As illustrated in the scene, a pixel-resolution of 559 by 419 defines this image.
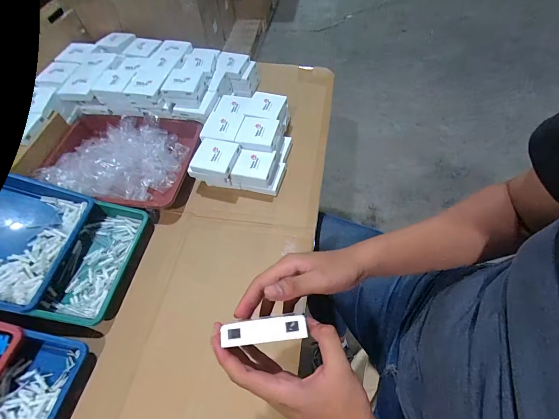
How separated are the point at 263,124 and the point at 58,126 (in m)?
0.519

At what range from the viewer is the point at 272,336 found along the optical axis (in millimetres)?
289

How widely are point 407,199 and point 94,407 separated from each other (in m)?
1.458

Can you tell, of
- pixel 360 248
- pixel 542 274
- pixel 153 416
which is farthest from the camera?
pixel 153 416

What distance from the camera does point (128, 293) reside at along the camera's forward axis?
1.835 ft

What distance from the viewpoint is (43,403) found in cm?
46.0

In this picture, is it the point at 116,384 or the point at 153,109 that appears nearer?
the point at 116,384

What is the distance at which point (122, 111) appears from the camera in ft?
2.466

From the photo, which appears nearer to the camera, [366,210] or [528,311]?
[528,311]

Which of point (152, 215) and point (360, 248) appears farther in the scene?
point (152, 215)

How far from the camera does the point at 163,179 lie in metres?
0.695

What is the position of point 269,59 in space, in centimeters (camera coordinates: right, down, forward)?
(-7.9, -120.8, 238.3)

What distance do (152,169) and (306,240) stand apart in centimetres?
40.5

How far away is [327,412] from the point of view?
0.275 meters

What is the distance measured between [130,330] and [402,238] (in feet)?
1.623

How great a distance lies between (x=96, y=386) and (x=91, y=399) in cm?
1.8

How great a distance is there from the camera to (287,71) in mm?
891

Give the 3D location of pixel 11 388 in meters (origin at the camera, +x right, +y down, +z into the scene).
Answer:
(-0.426, 0.285, 0.469)

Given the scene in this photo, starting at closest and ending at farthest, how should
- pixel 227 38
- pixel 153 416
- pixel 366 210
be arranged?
1. pixel 153 416
2. pixel 366 210
3. pixel 227 38

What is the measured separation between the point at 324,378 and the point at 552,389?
0.562 ft

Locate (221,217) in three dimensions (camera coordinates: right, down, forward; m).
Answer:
(-0.129, 0.018, 0.653)

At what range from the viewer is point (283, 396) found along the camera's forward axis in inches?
10.84

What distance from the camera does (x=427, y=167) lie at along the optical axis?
5.391 feet
